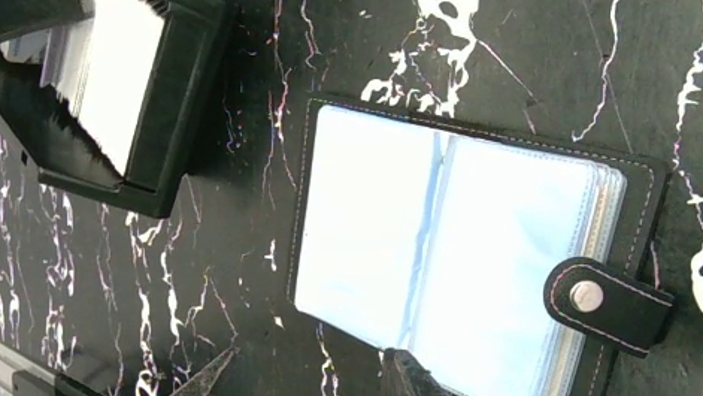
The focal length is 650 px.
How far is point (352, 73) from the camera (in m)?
0.280
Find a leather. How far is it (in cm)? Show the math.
Location: (623, 323)
Edges: (547, 278), (663, 330)
Size in pixels = √((663 − 547)² + (330 − 278)²) = 127 px
Real size ≈ 4.0 cm
Distance from the camera = focal length × real size ÷ size in pixels = 650 × 4.0 ÷ 127 = 20.5 cm
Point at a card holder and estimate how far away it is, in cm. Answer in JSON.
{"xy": [448, 208], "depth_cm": 24.7}
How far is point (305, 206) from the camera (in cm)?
30.8
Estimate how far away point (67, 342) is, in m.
0.517
